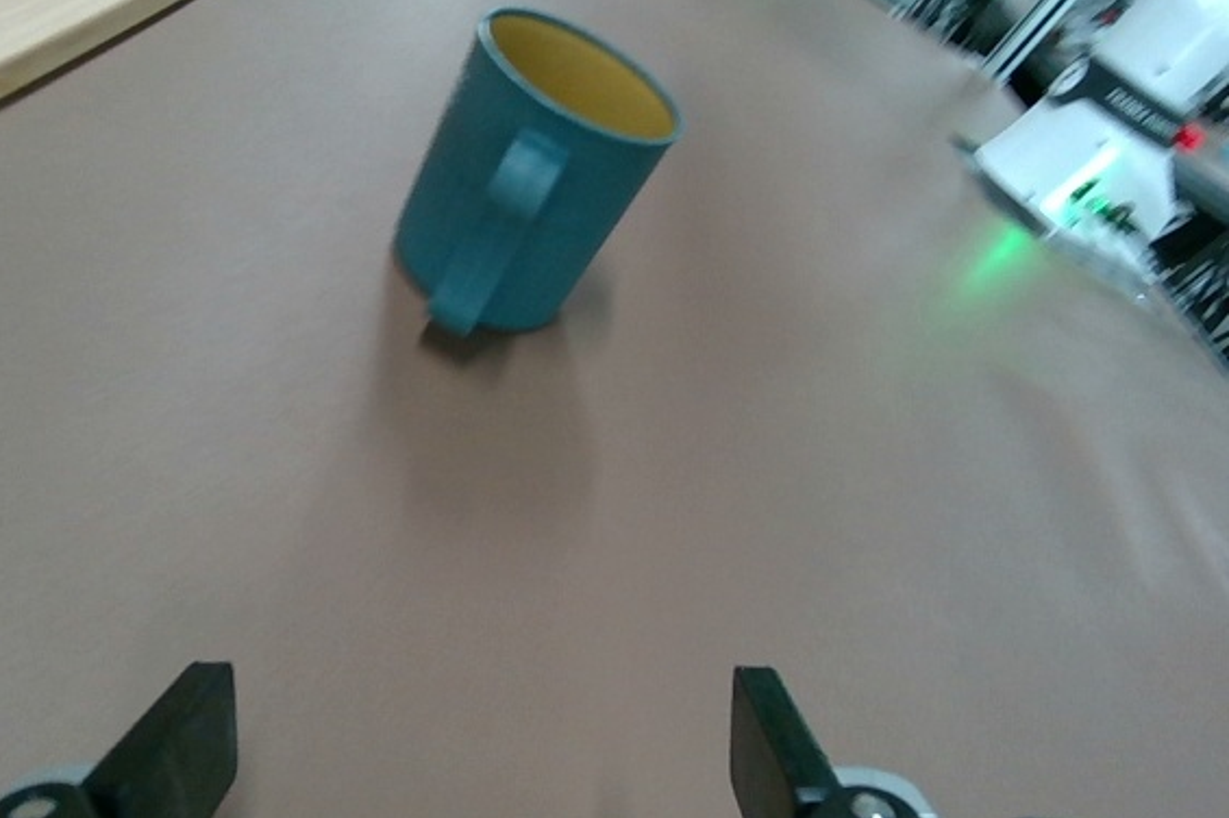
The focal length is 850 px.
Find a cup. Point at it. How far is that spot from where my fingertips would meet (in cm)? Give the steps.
Where the fingertips would meet: pixel (486, 684), depth ≈ 16.4 cm
Cup: pixel (555, 129), depth ≈ 27.1 cm
Ahead = object depth − fingertip depth = 27.1 − 16.4 = 10.7 cm
Right of the fingertips ≈ 1.5 cm
Down from the fingertips ≈ -13.8 cm
Straight-line distance = √(ahead² + right² + down²) = √(10.7² + 1.5² + (-13.8)²) = 17.5 cm
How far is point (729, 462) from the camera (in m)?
0.343
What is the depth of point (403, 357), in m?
0.297
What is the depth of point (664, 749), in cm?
23.6
